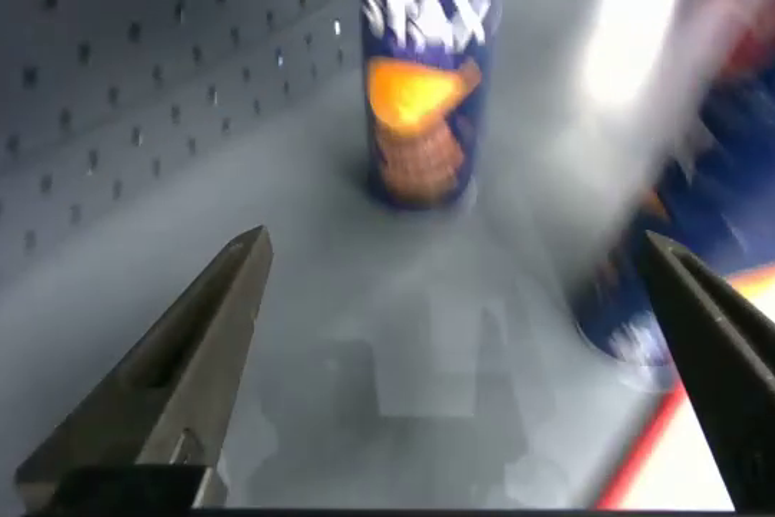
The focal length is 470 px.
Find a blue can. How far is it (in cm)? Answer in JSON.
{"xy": [426, 36], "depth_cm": 19.3}
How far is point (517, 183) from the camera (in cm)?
28.6
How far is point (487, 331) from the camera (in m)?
0.229
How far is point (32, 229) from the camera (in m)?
0.253
